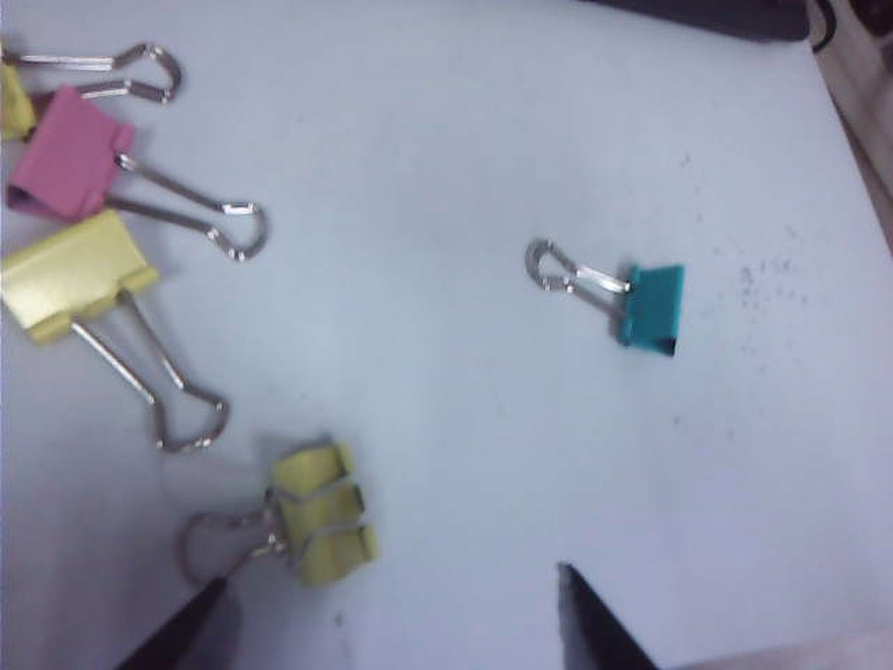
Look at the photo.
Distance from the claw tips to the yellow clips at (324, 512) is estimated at 3.7 centimetres.
